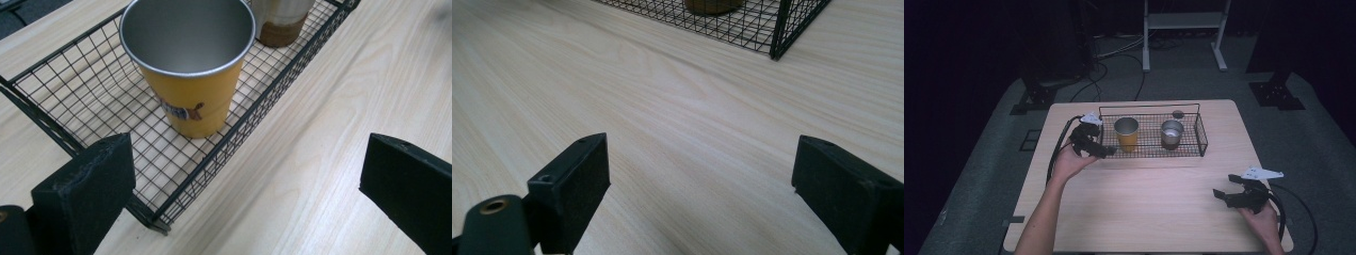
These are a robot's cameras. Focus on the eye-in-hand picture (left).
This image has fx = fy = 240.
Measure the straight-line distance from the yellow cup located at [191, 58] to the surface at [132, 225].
157 millimeters
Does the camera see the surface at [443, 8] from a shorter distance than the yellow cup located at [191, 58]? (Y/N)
N
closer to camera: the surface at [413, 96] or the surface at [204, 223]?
the surface at [204, 223]
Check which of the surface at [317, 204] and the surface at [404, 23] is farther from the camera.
the surface at [404, 23]
